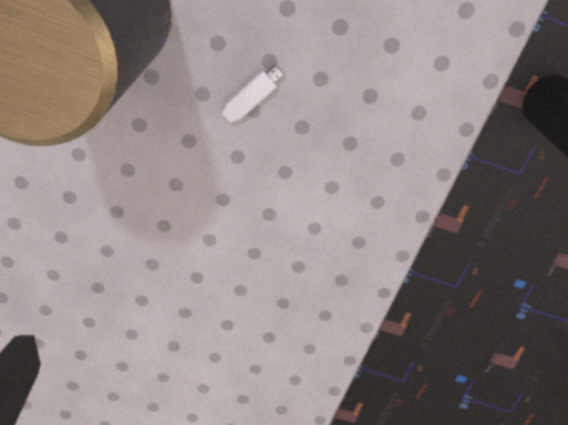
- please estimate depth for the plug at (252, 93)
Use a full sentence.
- The distance between the lens and the plug at (252, 93) is 342 mm.
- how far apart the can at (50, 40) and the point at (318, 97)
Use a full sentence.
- The Euclidean distance from the can at (50, 40) to the point at (318, 97) measures 167 mm.
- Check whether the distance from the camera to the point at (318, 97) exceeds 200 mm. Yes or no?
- yes
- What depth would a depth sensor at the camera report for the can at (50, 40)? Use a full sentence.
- The range from the camera to the can at (50, 40) is 216 mm.
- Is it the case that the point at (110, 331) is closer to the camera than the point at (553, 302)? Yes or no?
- yes
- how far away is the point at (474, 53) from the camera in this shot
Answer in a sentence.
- The camera's distance to the point at (474, 53) comes out to 337 mm.
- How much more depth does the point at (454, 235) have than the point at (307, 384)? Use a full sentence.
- Behind the point at (307, 384), at a greater camera distance, sits the point at (454, 235), by 718 mm.
